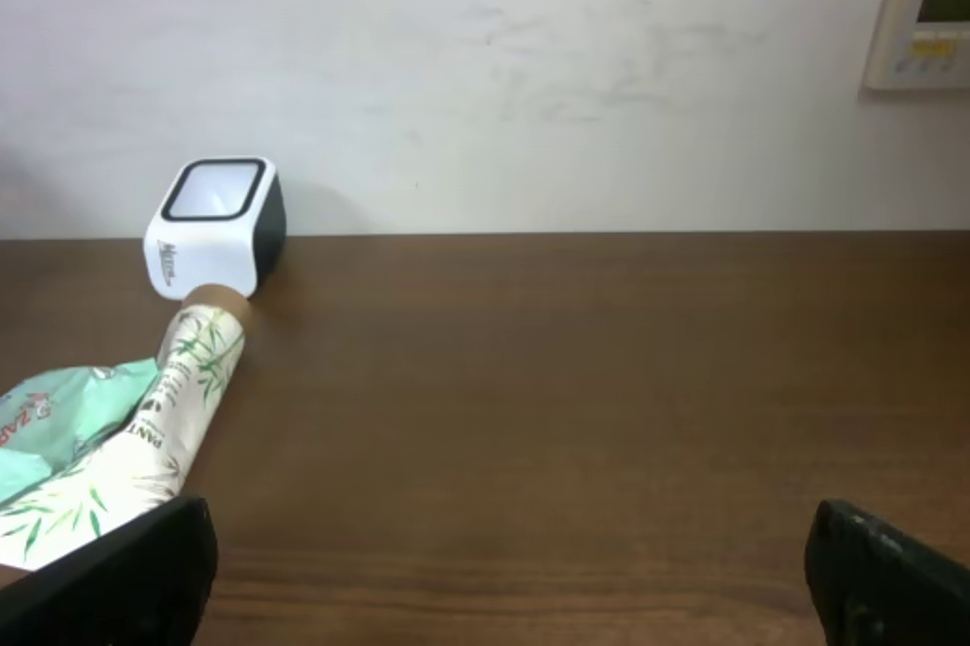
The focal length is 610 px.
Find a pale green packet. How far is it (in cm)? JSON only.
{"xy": [70, 405], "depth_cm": 33.5}
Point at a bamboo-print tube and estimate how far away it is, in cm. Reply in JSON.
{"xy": [128, 476], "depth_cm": 28.9}
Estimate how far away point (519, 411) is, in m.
0.38
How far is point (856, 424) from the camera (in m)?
0.37
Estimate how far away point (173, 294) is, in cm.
51.1
